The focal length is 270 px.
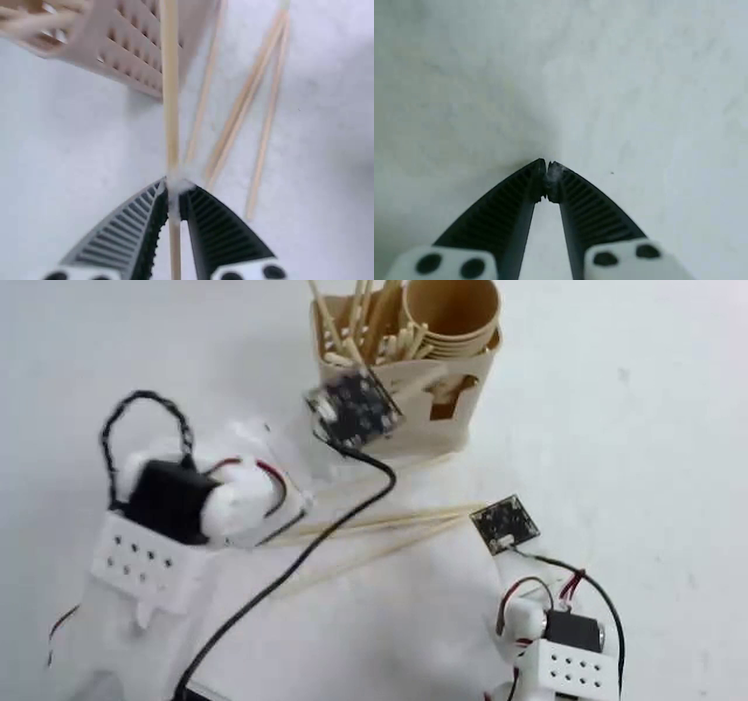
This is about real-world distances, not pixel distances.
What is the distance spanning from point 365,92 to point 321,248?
0.482 ft

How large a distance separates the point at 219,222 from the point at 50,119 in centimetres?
28.3

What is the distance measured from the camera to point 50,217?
12.99 inches

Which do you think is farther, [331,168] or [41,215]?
[41,215]

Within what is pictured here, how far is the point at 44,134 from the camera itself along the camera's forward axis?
326 millimetres

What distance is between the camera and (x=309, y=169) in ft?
0.816

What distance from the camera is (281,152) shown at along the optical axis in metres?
0.253

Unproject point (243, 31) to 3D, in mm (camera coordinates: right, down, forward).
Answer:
(58, -99, 250)

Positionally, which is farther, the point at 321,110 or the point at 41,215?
the point at 41,215

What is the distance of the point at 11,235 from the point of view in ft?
1.145

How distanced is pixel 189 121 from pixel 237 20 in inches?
4.20

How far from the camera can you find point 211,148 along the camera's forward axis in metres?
0.269

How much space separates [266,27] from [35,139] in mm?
292

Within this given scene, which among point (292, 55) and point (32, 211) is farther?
point (32, 211)

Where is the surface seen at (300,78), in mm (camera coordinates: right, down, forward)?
(109, -54, 244)

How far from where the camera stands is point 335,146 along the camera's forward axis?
0.797ft

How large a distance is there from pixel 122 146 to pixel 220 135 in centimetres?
10.9

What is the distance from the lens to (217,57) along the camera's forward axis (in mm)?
258

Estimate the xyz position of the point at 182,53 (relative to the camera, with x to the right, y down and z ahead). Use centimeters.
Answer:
(0.1, -8.1, 25.8)

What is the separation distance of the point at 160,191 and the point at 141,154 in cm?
17.0

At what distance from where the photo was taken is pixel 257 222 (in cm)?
26.3
